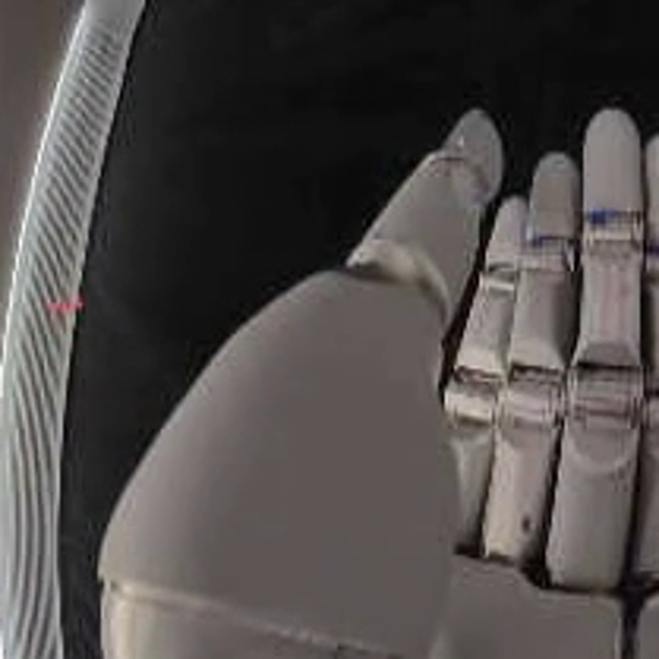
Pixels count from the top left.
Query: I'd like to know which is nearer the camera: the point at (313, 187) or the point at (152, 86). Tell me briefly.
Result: The closer one is the point at (313, 187).
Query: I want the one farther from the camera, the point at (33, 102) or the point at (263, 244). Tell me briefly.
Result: I'd go with the point at (33, 102).
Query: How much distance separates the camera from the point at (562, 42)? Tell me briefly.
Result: Estimated at 54.8 centimeters.
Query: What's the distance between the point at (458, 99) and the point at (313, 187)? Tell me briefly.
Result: Approximately 29.4 centimeters.
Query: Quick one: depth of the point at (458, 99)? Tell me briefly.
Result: Looks like 64.6 centimeters.
